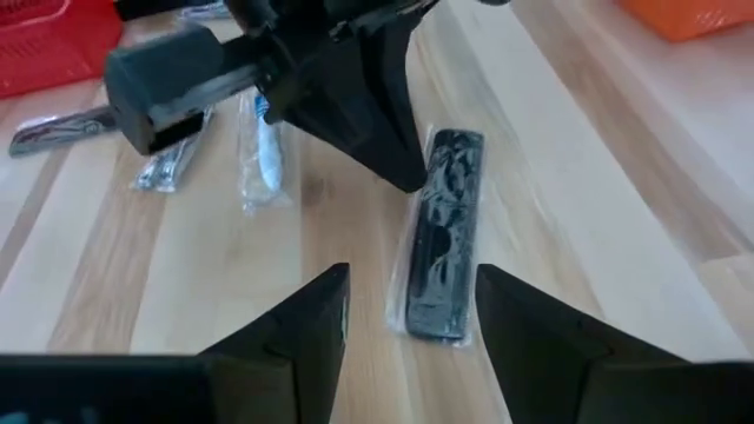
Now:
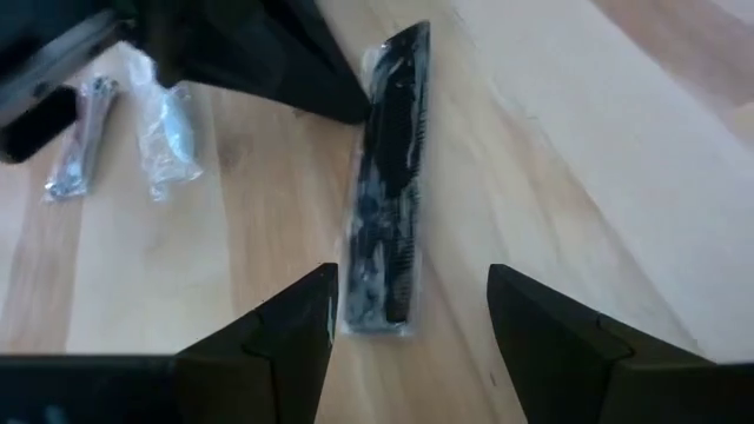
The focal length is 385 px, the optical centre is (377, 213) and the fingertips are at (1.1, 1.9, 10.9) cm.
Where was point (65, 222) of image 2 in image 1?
[147, 210]
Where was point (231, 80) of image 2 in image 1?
[325, 134]
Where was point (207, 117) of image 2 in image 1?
[295, 157]
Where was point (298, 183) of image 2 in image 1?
[369, 232]
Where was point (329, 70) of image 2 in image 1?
[402, 146]
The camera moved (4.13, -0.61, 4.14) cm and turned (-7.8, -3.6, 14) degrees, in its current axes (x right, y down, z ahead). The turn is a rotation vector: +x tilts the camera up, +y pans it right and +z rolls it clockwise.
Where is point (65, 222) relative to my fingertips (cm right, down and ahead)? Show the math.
Same point in image 1: (147, 210)
Lens distortion: small
Corrected for the turn = (147, 210) rotated by (7.8, 3.6, -14) degrees = (178, 210)
Disparity in x = 178 - 65 = 113 px
Pixels from centre = 178 - 377 = -199 px
Depth = (focal length * move right - pixels from centre * move ahead) / disparity = (385 * 4.13 - (-199) * 4.14) / 113 = (1590.05 - (-823.86)) / 113 = 2413.91 / 113 = 21.4 cm
Right of the camera ~ -17.6 cm
Down from the camera ~ 0.5 cm
From the fingertips = (right, down, depth) - fingertips = (-17.6, 0.5, 21.4) - (1.1, 1.9, 10.9) = (-18.7, -1.4, 10.5) cm
Would closing now pinch that exact spot? no
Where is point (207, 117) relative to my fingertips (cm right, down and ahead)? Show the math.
Same point in image 1: (295, 157)
Lens distortion: small
Corrected for the turn = (295, 157) rotated by (7.8, 3.6, -14) degrees = (300, 123)
Disparity in x = 300 - 207 = 93 px
Pixels from centre = 300 - 377 = -77 px
Depth = (focal length * move right - pixels from centre * move ahead) / disparity = (385 * 4.13 - (-77) * 4.14) / 93 = (1590.05 - (-318.78)) / 93 = 1908.83 / 93 = 20.5 cm
Right of the camera = (x - centre x) * depth / focal length = (207 - 377) * 20.5 / 385 = -9.1 cm
Down from the camera = (y - centre y) * depth / focal length = (117 - 213) * 20.5 / 385 = -5.1 cm
From the fingertips = (right, down, depth) - fingertips = (-9.1, -5.1, 20.5) - (1.1, 1.9, 10.9) = (-10.2, -7.0, 9.6) cm
Would closing now pinch that exact spot? no
